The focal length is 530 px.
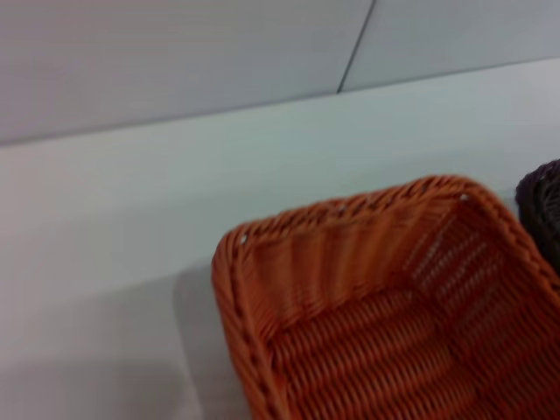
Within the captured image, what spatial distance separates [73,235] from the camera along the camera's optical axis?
1.296ft

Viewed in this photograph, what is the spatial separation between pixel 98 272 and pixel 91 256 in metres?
0.014

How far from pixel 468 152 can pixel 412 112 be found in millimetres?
72

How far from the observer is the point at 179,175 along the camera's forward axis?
45.0cm

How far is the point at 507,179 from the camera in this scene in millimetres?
539

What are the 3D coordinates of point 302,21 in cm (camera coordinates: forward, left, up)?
(45.4, -2.4, 16.2)

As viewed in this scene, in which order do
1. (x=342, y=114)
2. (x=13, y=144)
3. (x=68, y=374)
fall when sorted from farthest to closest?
(x=342, y=114), (x=13, y=144), (x=68, y=374)

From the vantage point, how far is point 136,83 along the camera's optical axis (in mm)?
421

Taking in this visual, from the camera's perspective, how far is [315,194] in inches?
18.45

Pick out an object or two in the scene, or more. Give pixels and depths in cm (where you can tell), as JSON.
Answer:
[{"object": "brown basket", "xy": [542, 205]}, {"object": "orange basket", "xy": [386, 297], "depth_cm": 43.0}]

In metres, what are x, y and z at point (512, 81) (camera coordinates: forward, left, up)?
(0.664, -0.293, 0.161)

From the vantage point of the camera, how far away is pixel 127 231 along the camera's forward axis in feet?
1.333

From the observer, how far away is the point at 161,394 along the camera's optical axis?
0.341 meters

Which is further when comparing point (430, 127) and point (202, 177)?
point (430, 127)

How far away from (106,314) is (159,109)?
0.185 m

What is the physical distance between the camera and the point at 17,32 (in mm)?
344

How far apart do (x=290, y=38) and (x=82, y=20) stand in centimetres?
17.7

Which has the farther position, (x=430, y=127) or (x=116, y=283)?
(x=430, y=127)
